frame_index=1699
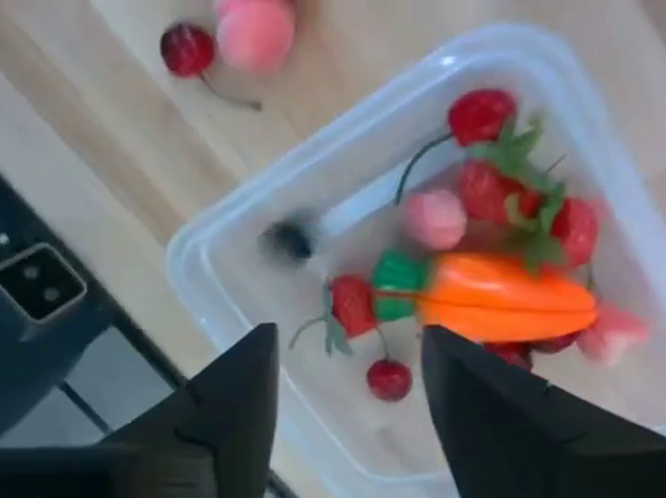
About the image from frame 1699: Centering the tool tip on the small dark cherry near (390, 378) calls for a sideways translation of 2.8 centimetres to the right.
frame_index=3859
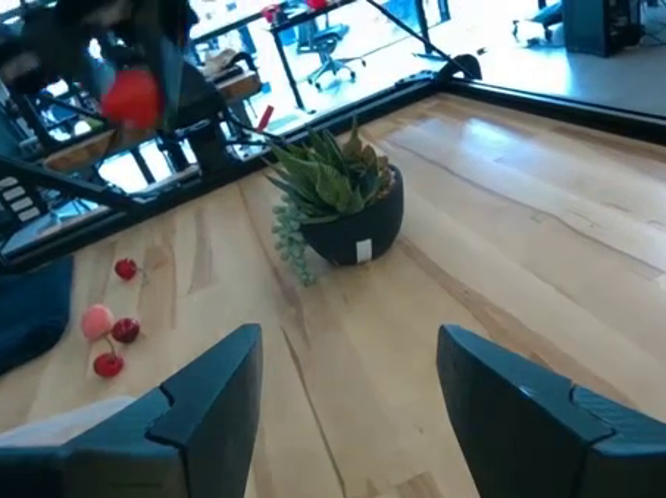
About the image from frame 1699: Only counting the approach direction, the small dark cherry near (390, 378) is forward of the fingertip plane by 12.5 centimetres.
